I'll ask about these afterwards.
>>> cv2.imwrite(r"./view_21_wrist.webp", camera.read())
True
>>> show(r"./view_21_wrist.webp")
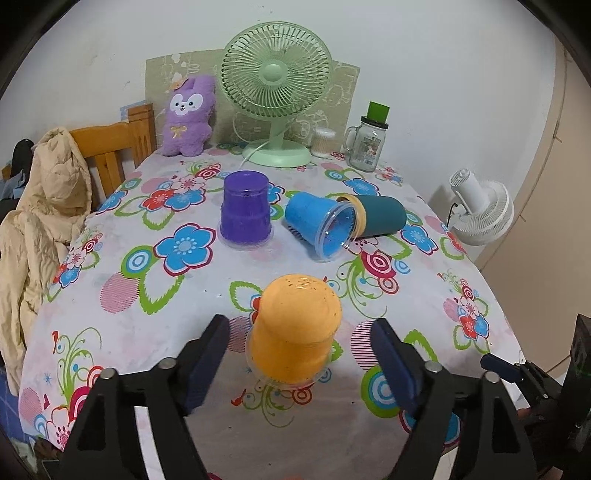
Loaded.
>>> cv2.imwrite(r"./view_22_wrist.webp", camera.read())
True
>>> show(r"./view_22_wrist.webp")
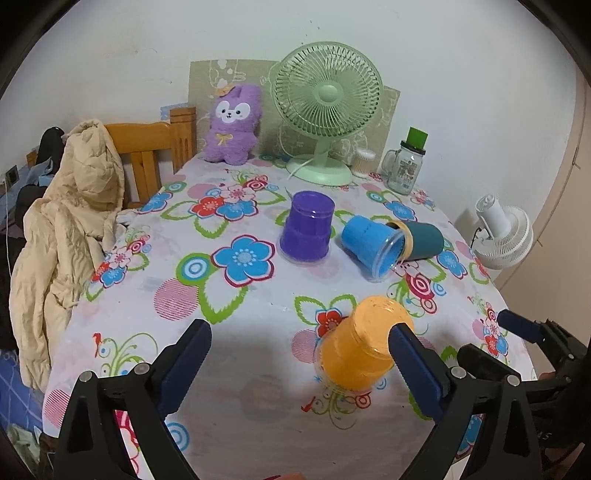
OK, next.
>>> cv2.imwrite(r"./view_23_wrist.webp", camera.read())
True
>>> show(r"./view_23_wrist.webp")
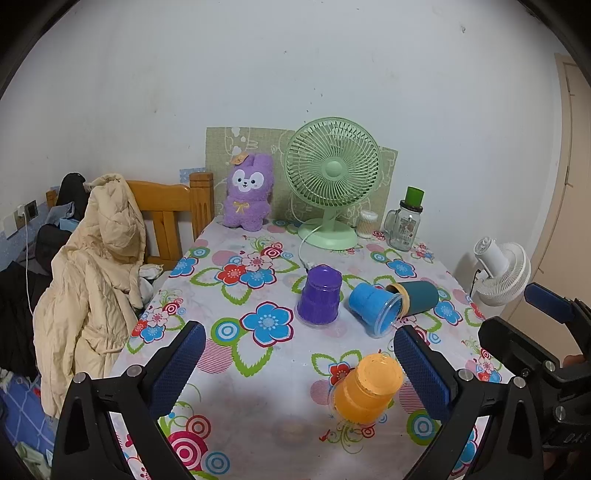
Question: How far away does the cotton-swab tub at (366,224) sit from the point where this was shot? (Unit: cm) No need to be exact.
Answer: 66 centimeters

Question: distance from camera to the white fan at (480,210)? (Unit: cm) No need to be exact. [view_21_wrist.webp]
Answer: 60 centimeters

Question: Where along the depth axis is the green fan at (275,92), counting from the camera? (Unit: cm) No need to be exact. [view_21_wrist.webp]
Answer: 33 centimeters

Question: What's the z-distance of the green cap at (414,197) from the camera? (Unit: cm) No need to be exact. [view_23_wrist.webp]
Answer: 57 centimeters

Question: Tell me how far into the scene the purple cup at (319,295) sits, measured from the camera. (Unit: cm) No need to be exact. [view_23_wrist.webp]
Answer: 33 centimeters

